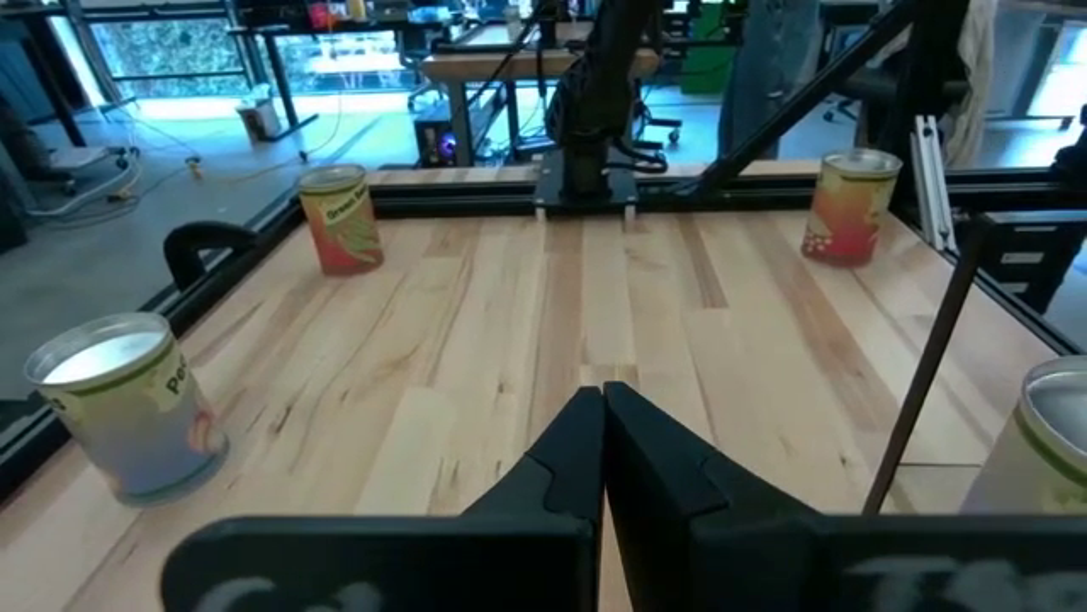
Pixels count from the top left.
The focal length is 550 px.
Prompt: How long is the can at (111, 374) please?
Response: 0.115 m

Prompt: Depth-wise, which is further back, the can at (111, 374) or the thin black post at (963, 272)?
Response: the can

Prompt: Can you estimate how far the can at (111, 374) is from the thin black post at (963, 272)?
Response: 0.405 m

